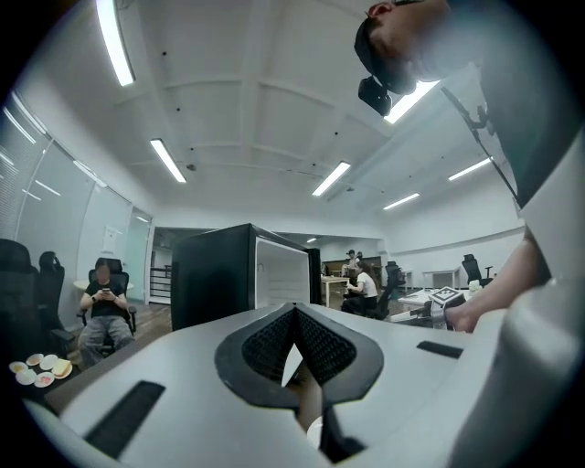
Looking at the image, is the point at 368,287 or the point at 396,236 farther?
the point at 396,236

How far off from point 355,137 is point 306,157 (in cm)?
123.6

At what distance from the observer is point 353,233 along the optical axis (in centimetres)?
472.2

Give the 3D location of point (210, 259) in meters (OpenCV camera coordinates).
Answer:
(-0.184, 0.050, 0.285)

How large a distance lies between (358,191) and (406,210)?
2293 millimetres

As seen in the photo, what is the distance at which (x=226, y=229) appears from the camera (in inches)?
11.11

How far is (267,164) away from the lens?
11.119ft

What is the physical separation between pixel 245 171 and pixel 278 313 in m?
4.098

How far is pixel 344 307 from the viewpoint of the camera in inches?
86.73

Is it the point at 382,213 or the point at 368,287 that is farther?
the point at 382,213

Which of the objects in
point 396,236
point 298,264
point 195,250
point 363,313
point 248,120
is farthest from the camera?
point 396,236

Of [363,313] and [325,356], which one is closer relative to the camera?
[325,356]

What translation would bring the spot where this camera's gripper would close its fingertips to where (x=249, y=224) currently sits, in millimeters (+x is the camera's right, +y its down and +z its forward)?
(-90, -78, 151)

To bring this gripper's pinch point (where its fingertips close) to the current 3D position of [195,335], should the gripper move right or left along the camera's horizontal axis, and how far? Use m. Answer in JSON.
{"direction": "left", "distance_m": 0.062}

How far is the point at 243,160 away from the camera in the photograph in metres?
3.158

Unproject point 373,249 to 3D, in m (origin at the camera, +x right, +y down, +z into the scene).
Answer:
(3.448, 0.555, 5.417)

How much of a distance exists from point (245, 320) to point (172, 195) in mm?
4746

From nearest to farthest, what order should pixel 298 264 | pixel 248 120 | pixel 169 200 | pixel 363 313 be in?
pixel 298 264 → pixel 363 313 → pixel 248 120 → pixel 169 200

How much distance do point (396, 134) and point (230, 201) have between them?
4.284m

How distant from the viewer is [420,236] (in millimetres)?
3906

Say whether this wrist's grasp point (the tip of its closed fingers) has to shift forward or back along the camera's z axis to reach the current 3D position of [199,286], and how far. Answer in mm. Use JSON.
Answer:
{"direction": "forward", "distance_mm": 175}

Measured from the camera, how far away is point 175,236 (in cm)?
349.8

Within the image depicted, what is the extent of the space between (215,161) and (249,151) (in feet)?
3.281

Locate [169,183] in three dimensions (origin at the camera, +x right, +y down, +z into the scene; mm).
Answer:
(-3560, -1561, 3083)

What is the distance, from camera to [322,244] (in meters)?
5.021

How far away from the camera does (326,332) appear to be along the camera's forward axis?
71 millimetres

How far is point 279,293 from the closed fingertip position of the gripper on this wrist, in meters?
0.554
